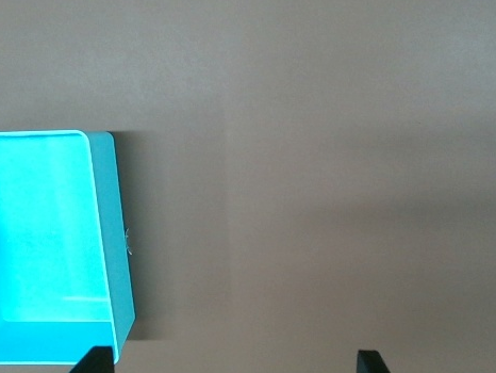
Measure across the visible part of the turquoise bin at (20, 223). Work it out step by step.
Actual size ≈ 33.1 cm
Opposite edges: (22, 132), (28, 363)
Size in pixels = √((28 - 22)² + (363 - 132)²) = 231 px
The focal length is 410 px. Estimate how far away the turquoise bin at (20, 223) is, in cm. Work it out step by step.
Distance = focal length · actual size / size in pixels = 410 · 33.1 / 231 = 58.7 cm
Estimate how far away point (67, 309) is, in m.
0.667
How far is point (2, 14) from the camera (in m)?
0.546
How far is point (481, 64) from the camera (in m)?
0.542
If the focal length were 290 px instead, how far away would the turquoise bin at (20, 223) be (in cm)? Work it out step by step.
Distance = focal length · actual size / size in pixels = 290 · 33.1 / 231 = 41.6 cm
